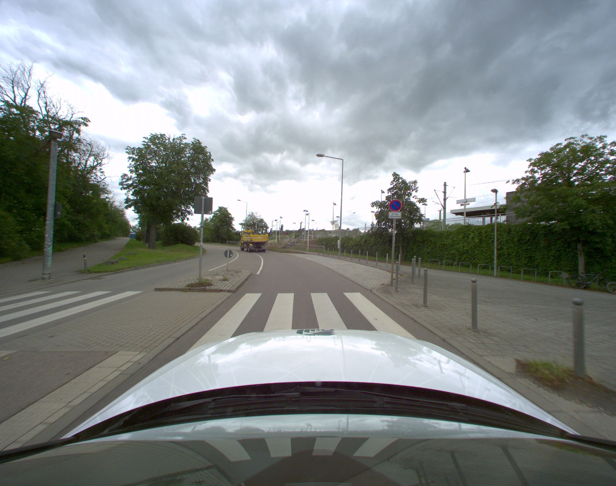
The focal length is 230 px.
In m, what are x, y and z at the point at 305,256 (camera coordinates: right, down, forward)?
(-0.68, 1.55, 24.40)

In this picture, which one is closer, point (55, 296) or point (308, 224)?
point (55, 296)

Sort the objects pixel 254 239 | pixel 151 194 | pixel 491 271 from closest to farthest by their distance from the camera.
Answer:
pixel 491 271 → pixel 151 194 → pixel 254 239

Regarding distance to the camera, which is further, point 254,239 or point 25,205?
point 254,239

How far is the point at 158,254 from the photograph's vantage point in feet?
67.4

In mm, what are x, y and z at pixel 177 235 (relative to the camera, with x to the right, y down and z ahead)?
(-20419, -991, 34976)

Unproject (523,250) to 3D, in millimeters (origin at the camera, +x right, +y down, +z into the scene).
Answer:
(15838, 693, 17277)

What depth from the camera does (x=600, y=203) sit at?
521 inches

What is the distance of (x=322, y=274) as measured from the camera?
11085 mm

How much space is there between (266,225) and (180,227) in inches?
1092

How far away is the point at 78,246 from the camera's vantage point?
28040mm

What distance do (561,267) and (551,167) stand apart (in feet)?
22.9

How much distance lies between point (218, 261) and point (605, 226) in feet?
81.6

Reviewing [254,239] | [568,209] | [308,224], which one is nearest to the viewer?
[568,209]

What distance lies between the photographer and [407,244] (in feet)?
83.6

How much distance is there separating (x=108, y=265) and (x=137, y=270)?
1619mm

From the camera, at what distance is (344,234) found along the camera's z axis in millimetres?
34980

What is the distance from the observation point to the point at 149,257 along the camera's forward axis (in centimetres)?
1739

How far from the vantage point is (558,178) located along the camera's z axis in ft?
43.2

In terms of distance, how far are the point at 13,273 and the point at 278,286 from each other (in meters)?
11.8

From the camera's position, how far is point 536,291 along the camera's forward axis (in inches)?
367

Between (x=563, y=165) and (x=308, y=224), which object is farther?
(x=308, y=224)

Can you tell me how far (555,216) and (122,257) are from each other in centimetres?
2802
